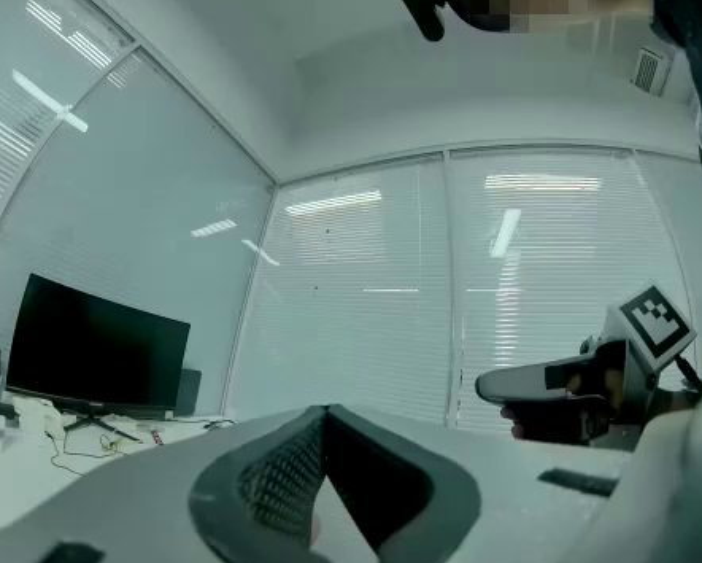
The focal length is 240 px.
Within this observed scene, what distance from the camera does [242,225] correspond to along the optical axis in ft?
4.674

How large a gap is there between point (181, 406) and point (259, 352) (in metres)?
0.508

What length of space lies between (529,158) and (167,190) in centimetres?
192.8

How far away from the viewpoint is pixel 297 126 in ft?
6.590

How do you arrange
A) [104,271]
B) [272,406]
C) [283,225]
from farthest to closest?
[283,225] → [272,406] → [104,271]

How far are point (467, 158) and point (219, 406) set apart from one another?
6.711 ft

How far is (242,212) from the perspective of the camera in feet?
4.665

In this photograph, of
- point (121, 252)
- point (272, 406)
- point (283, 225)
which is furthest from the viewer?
point (283, 225)

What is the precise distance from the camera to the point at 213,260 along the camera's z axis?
1206 mm

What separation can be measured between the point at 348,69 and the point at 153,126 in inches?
89.71

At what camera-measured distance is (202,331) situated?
1116 millimetres

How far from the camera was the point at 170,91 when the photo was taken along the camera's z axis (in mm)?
871

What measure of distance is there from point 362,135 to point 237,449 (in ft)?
6.366

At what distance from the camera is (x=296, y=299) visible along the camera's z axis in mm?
1312

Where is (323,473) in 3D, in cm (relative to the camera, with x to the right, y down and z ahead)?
(-1.1, 8.9, 9.2)

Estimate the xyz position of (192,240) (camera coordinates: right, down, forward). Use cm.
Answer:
(-81.9, -22.0, 108.0)

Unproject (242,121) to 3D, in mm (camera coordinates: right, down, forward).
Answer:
(-718, -1115, 1370)

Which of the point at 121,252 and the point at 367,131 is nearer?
the point at 121,252

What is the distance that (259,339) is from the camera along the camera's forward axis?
1.297 meters

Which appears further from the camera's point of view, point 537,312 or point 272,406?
point 272,406

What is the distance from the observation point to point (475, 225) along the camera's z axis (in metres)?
1.112

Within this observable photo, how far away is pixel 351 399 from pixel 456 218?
1.005 metres
